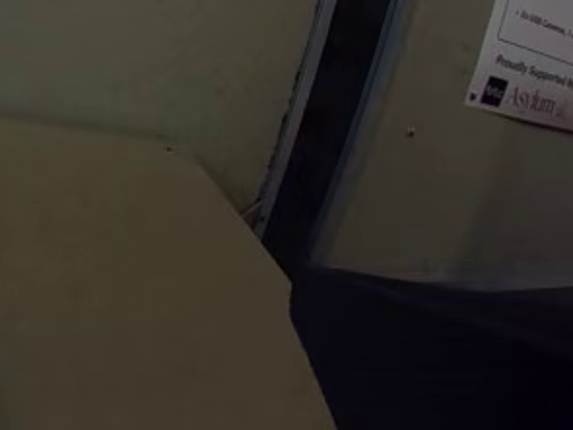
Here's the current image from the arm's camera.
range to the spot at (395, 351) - 3.4 inches.
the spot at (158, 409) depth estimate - 11.2 inches.
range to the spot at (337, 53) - 25.6 inches.
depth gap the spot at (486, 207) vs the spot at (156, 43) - 11.5 inches.
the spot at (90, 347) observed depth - 12.0 inches.
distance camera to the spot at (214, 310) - 14.6 inches.
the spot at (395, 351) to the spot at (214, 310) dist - 11.5 inches.
